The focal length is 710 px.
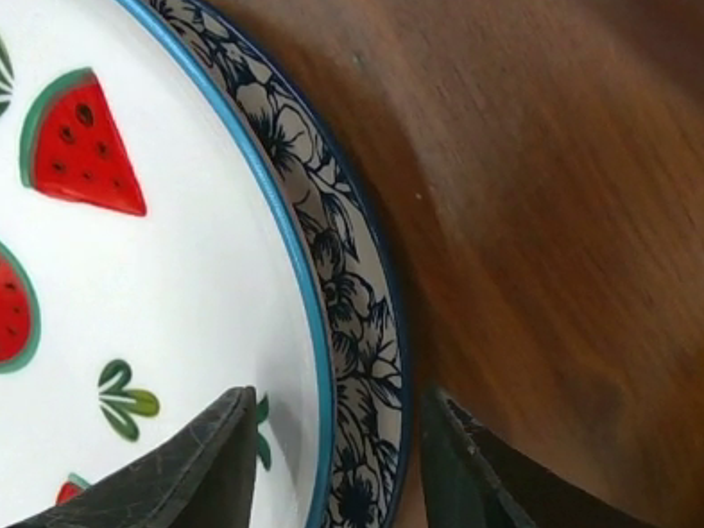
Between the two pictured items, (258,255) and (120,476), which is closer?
(120,476)

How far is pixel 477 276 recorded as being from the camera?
6.91 inches

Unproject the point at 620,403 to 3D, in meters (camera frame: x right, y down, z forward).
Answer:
(0.065, 0.034, 0.170)

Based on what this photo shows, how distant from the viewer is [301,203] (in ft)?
0.559

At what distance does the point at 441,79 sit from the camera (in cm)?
17.1

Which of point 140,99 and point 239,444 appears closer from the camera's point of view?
point 239,444

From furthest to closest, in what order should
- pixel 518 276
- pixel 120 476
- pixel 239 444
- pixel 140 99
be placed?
pixel 518 276
pixel 140 99
pixel 239 444
pixel 120 476

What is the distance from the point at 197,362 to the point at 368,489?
0.051 meters

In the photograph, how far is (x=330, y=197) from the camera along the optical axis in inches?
6.36

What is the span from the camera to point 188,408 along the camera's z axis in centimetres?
17.0

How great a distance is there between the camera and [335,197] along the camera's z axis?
0.160m

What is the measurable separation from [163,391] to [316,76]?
0.286 ft

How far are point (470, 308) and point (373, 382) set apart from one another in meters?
0.032

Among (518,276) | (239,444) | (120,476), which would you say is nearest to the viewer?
(120,476)

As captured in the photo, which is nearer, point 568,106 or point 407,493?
point 568,106

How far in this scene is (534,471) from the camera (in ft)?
0.310

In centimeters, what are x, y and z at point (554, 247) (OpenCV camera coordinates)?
(4.8, -0.4, 16.9)

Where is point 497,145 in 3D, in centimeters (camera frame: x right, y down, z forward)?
(3.4, -2.8, 16.9)

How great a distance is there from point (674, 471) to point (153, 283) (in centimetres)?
13.4

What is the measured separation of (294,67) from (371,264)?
58mm

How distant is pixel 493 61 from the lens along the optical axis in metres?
0.167

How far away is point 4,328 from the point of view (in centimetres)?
18.5

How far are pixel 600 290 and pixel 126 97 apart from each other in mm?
116
